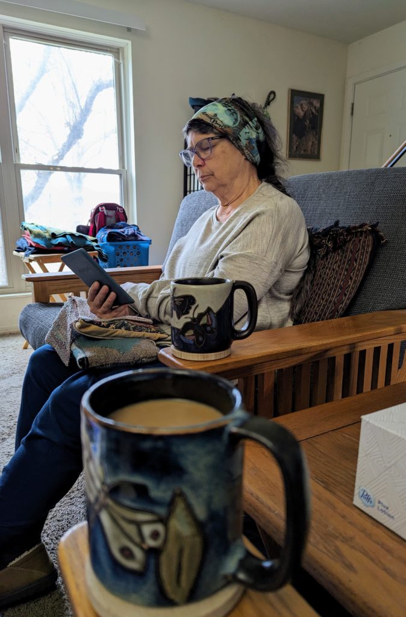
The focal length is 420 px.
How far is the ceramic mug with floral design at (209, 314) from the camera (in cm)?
66.9
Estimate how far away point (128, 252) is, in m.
2.66
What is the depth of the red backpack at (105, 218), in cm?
301.0
